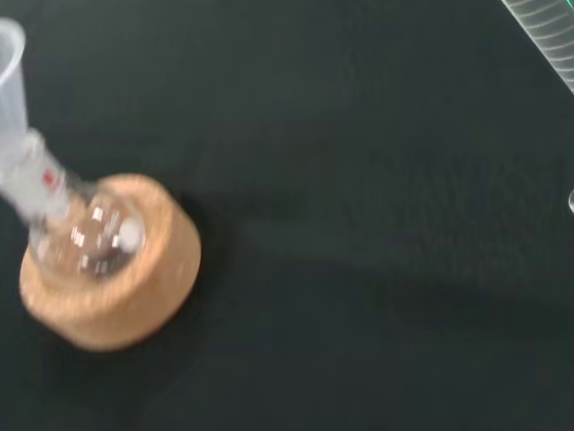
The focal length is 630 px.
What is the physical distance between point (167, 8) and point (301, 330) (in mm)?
292

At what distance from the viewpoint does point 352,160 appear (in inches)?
12.06

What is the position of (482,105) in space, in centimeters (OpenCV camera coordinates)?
(9.2, -5.2, 29.8)

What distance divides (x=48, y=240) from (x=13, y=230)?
0.379 ft

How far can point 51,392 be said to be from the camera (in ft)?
0.94

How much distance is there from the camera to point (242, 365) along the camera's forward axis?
26.2 centimetres

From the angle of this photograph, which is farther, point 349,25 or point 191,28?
point 191,28

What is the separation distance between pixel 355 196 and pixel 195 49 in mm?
179

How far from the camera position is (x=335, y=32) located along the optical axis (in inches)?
14.55

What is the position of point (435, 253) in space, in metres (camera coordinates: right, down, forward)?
(0.061, 0.016, 0.261)

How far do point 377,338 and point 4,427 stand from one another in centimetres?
17.3

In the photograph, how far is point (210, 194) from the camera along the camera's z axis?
0.33m

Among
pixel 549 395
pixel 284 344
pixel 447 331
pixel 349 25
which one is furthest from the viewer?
pixel 349 25

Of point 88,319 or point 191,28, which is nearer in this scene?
point 88,319

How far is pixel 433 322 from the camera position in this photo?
0.24 m

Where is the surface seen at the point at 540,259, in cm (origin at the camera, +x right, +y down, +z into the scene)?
(9.7, 1.7, 24.4)

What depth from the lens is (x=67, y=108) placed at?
0.42 meters

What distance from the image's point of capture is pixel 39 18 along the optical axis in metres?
0.52

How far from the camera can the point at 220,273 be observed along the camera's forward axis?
0.29 m

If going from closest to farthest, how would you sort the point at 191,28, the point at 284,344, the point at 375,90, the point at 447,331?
the point at 447,331 < the point at 284,344 < the point at 375,90 < the point at 191,28

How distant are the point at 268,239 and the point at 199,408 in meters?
0.08

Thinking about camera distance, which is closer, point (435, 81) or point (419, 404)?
point (419, 404)

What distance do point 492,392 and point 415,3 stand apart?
22.8cm
